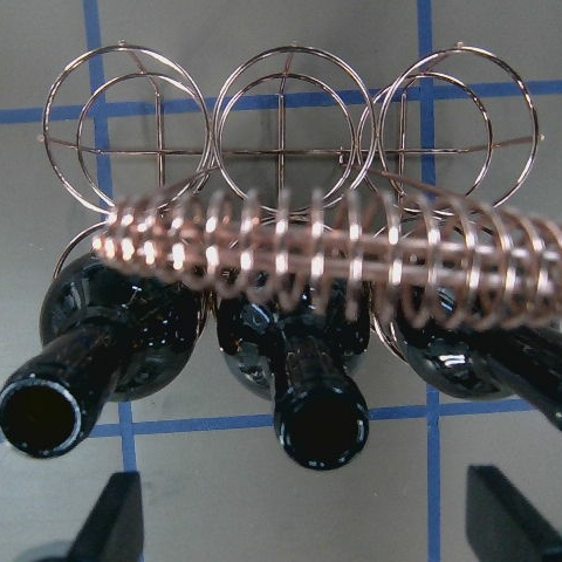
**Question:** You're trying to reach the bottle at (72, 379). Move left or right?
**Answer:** left

